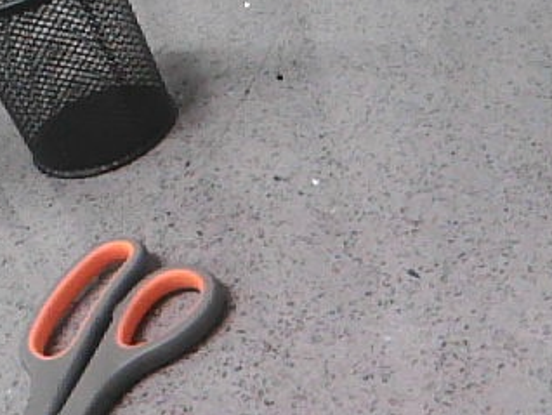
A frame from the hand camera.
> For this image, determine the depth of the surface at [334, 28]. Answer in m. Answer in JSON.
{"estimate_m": 0.515}
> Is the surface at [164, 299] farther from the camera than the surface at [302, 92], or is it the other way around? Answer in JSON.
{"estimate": "surface at [302, 92]"}
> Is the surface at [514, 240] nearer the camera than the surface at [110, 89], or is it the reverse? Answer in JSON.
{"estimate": "surface at [514, 240]"}
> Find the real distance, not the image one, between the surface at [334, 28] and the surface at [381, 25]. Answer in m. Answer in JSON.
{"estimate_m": 0.029}
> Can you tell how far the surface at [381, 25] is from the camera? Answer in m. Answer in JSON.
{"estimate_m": 0.505}
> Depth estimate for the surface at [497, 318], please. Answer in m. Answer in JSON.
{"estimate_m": 0.319}
